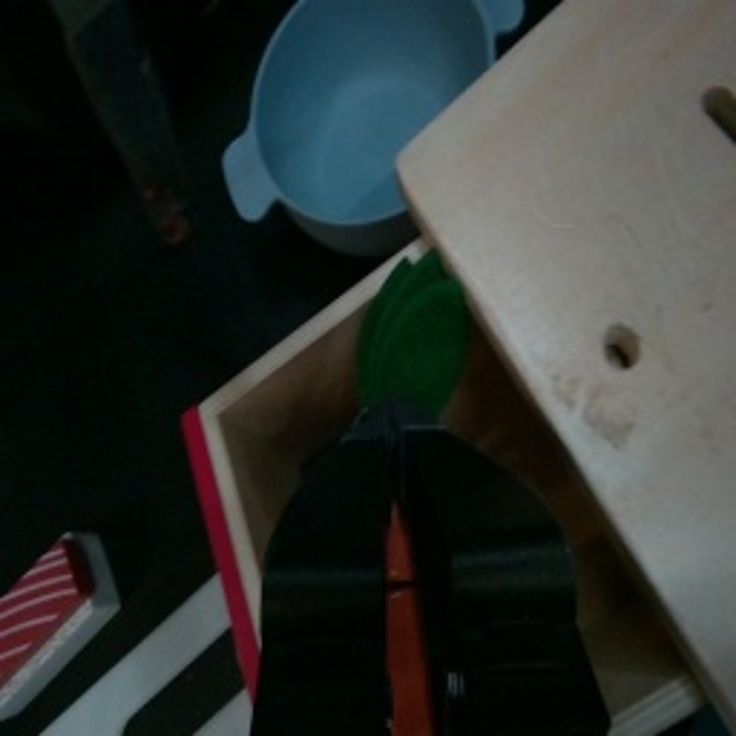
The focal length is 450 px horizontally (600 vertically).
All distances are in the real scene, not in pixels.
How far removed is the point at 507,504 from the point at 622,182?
8.0cm

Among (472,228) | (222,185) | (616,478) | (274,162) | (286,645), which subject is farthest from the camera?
(222,185)

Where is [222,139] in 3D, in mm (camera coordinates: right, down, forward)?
(-96, -111, 294)

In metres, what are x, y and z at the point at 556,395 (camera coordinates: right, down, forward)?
(0.046, 0.006, 0.112)

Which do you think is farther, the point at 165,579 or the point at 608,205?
the point at 165,579

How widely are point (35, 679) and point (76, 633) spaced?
2.8 centimetres

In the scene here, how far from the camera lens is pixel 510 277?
12.1 cm

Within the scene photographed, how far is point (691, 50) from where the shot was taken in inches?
4.90

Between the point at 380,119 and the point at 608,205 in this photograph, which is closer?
the point at 608,205

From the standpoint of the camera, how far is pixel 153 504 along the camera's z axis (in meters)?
0.25

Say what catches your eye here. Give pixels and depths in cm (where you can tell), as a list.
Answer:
- carrot (409, 639)
- blue bowl (346, 116): 26.4 cm

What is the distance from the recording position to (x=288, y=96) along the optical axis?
24.5cm

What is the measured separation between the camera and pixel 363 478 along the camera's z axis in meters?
0.10

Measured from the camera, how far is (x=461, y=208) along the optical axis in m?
0.13

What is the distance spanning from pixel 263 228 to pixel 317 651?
9.07 inches

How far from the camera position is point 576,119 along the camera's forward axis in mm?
127

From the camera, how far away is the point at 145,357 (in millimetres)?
271

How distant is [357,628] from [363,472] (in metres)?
0.03
